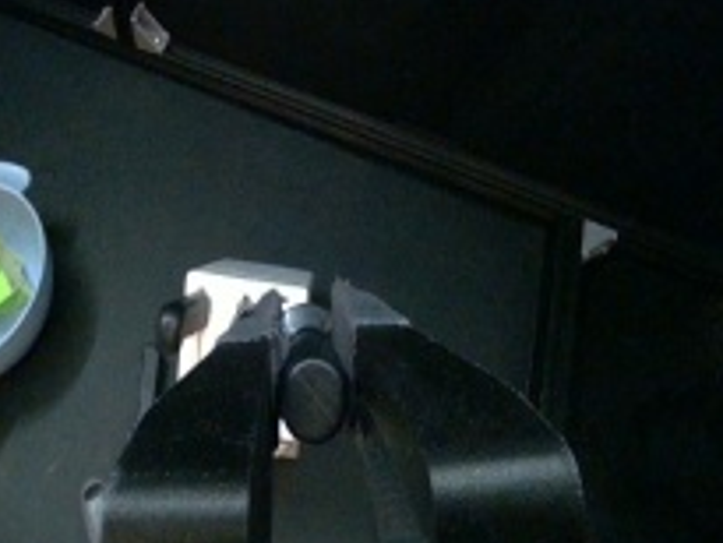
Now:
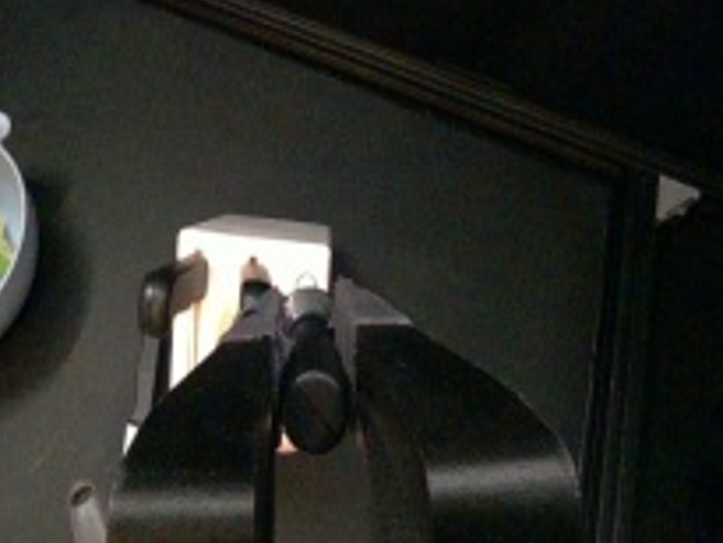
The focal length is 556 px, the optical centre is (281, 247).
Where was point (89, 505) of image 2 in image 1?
[99, 501]
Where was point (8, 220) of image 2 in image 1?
[26, 260]
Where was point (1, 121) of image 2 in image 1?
[22, 174]
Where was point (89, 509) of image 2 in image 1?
[98, 504]
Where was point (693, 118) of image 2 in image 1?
[607, 173]
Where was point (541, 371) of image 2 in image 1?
hidden
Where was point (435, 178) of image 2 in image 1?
[397, 224]
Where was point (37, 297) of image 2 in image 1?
[51, 327]
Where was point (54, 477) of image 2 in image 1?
[67, 481]
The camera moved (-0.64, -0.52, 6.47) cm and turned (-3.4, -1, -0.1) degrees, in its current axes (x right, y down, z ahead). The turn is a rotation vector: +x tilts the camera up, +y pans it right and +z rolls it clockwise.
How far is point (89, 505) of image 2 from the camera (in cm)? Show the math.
Match in image 1: (99, 501)
Lens distortion: small, but non-square pixels can throw off triangulation
Depth ~ 30.7 cm
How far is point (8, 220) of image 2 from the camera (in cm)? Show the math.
Match in image 1: (26, 260)
Lens distortion: small
With the camera's turn undone = (26, 260) rotated by (3.4, 1, 0.1) degrees = (38, 227)
Shift in x = 38 - 8 = 30 px
Pixels from centre = 38 - 281 = -243 px
Depth = (focal length * move right - pixels from centre * move ahead) / shift = (556 * (-0.64) - (-243) * 6.47) / 30 = (-355.84 - (-1572.21)) / 30 = 1216.37 / 30 = 40.5 cm
